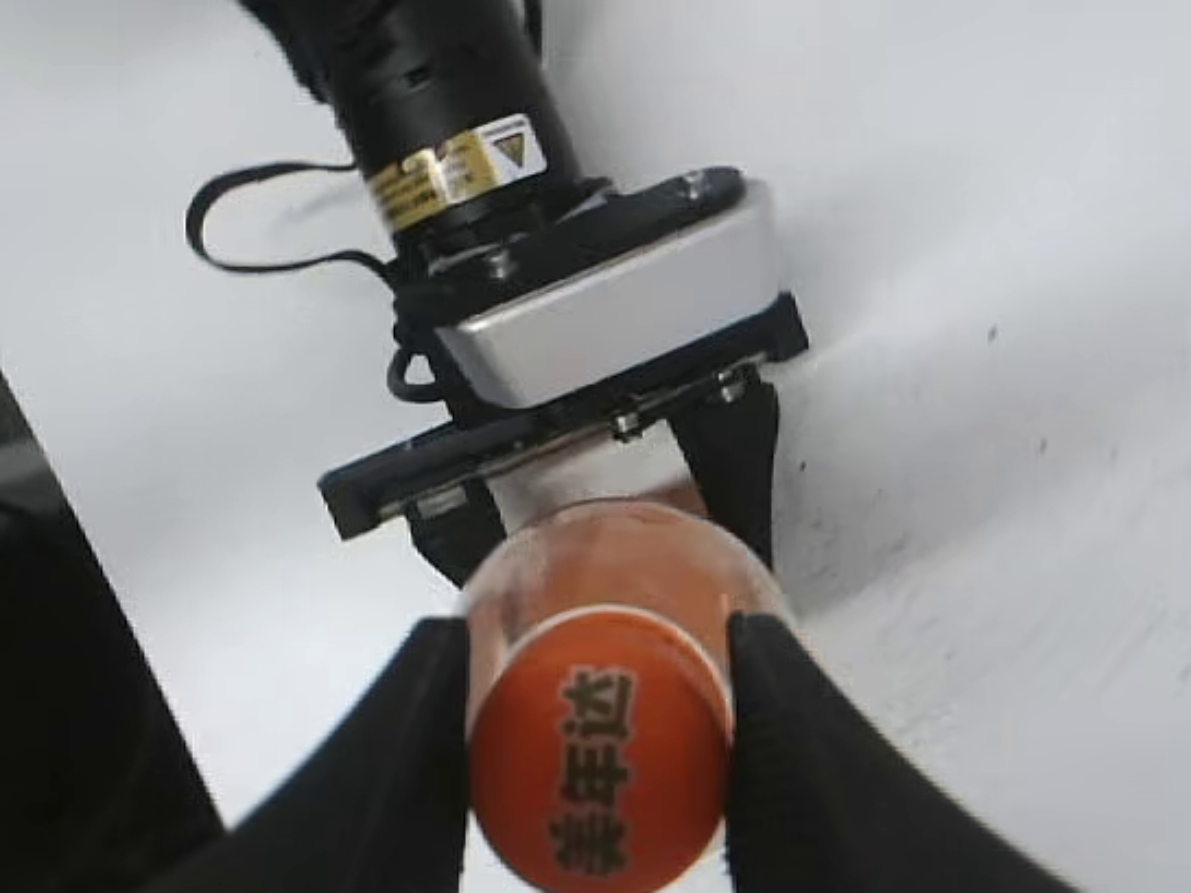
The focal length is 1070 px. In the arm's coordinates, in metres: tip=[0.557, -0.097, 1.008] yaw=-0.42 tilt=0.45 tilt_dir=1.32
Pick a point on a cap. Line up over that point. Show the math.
Cap: at (597, 752)
Where the gripper would land: (602, 708)
Offset right in the image ≈ 0.000 m
Offset up in the image ≈ -0.002 m
Image right, in the arm's axes = (cos(yaw), sin(yaw)) = (cos(-0.42), sin(-0.42)) = (0.913, -0.408)
Image up, in the arm's axes = (-sin(yaw), cos(yaw)) = (0.408, 0.913)
Move = offset right · image right + offset up · image up = 0.000 · (0.913, -0.408) + (-0.002) · (0.408, 0.913) = (-0.001, -0.002) m
Target = tip + move = (0.557, -0.097) + (-0.001, -0.002) = (0.556, -0.099) m
Distance to move = √((-0.001)² + (-0.002)²) = 0.002 m
Already lined up (within 0.02 m)? 0.002 < 0.02, so yes
